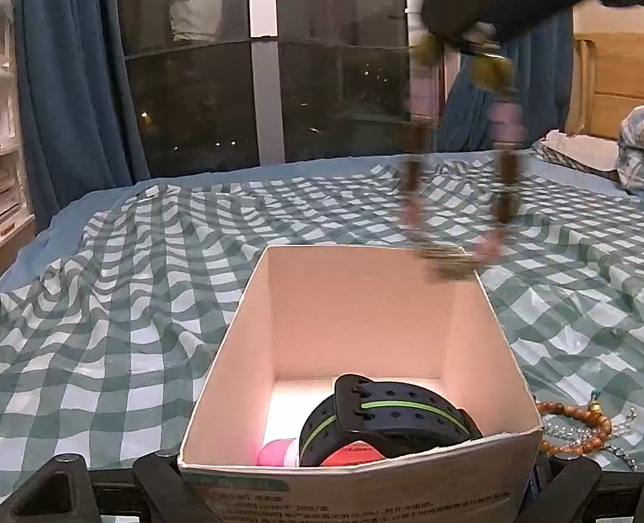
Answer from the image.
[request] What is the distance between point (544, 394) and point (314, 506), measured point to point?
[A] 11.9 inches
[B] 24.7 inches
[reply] A
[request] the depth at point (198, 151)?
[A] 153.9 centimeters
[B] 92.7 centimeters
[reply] A
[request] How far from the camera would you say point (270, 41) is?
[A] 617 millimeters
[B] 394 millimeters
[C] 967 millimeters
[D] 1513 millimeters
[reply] D
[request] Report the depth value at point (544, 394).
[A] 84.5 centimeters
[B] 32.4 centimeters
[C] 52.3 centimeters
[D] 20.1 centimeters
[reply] B
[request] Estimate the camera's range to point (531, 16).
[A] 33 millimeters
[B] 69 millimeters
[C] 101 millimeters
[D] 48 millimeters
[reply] C
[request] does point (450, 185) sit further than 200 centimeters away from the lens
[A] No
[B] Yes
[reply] A
